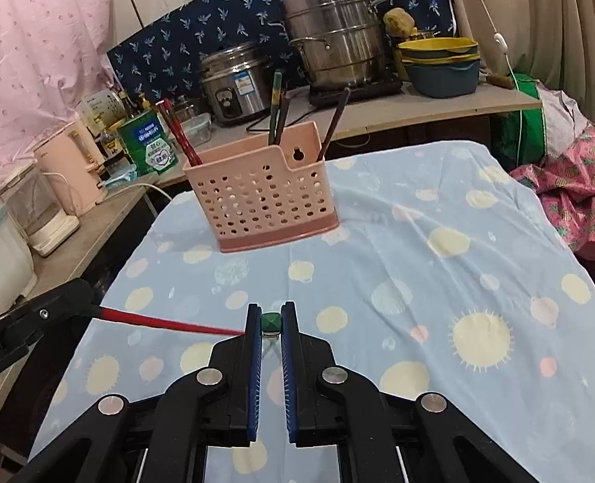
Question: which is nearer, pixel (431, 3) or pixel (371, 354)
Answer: Pixel (371, 354)

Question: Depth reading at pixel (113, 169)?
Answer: 950 mm

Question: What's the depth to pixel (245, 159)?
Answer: 384 mm

